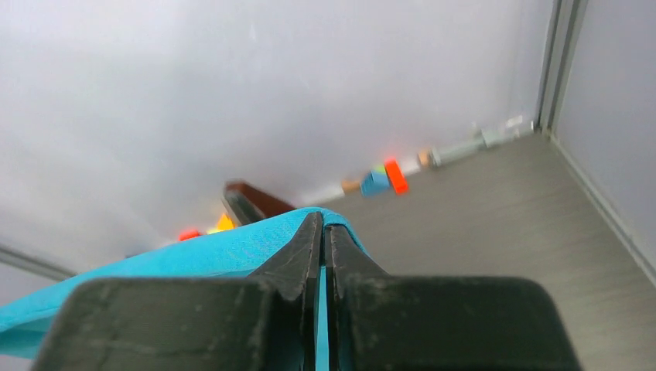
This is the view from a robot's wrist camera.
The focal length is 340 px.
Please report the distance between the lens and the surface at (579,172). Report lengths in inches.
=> 22.8 in
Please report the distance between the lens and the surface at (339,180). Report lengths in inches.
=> 28.9 in
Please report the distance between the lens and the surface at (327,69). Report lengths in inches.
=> 20.6 in
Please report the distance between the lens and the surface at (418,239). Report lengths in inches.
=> 24.3 in
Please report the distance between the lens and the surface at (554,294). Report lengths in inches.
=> 19.4 in
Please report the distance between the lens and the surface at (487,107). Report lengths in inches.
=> 24.5 in
